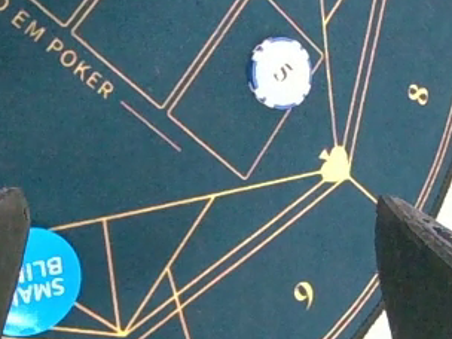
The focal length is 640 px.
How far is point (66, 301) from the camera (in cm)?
30.2
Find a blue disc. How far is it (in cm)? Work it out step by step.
Location: (48, 286)
Edges: (35, 334), (60, 238)
Size in pixels = √((60 - 35)² + (334 - 238)²) = 99 px
Physical size ≈ 4.5 cm
Distance from the camera = focal length · physical size / size in pixels = 640 · 4.5 / 99 = 29.1 cm
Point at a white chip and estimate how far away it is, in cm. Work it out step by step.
Location: (280, 73)
Edges: (281, 37), (281, 109)
Size in pixels = 109 - 37 = 72 px
Physical size ≈ 4.0 cm
Distance from the camera = focal length · physical size / size in pixels = 640 · 4.0 / 72 = 35.6 cm
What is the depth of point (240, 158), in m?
0.353
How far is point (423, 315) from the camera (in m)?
0.112
